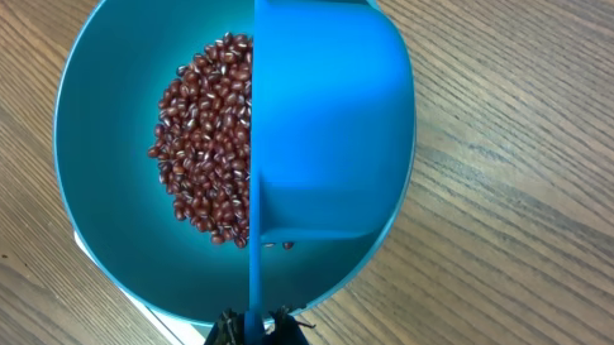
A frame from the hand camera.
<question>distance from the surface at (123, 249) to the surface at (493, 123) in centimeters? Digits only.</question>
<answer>21.6</answer>
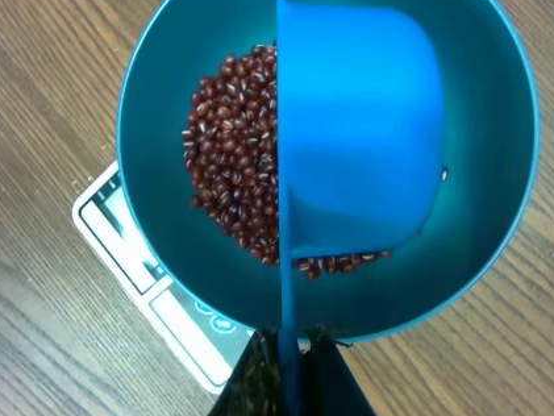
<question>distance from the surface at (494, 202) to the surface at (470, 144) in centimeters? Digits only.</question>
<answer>3.7</answer>
